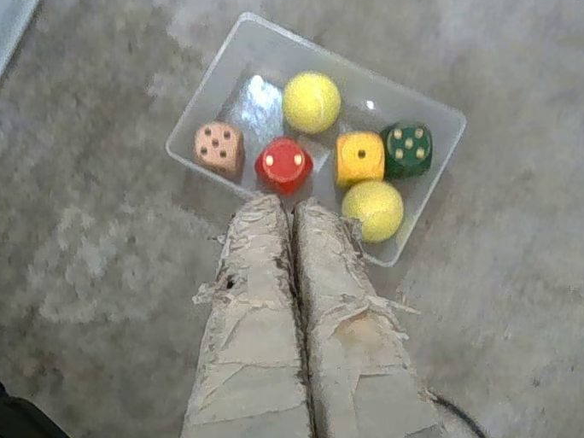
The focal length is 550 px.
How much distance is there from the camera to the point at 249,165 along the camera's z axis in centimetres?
64.5

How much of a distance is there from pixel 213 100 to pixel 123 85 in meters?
0.112

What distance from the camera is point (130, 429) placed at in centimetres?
58.3

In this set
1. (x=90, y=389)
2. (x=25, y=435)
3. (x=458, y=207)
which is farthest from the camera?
(x=458, y=207)

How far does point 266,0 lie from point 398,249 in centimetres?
34.6

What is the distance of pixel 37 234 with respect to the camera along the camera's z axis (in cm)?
62.3

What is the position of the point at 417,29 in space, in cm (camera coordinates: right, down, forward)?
(14.8, -22.6, 68.5)

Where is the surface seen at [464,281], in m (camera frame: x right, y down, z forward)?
(0.189, 0.070, 0.627)

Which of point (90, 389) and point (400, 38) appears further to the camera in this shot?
point (400, 38)

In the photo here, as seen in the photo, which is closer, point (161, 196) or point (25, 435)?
point (25, 435)

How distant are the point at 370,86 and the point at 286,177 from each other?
0.132 m

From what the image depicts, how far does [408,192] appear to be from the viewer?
61.4 centimetres

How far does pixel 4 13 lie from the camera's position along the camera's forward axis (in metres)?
0.677

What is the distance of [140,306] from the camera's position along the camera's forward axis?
0.609 m

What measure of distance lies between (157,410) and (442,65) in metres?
0.517

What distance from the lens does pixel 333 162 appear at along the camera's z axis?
638 mm

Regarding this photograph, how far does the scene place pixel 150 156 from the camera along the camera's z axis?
64.4 cm

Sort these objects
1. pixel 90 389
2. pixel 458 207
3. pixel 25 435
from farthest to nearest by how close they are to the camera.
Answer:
pixel 458 207, pixel 90 389, pixel 25 435

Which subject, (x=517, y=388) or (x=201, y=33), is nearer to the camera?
(x=517, y=388)

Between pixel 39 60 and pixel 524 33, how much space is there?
58.7 centimetres

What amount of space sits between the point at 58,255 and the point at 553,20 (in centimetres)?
64.7

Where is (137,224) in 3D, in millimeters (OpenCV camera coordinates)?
(-181, 6, 628)

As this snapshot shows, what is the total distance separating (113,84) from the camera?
66.1 centimetres
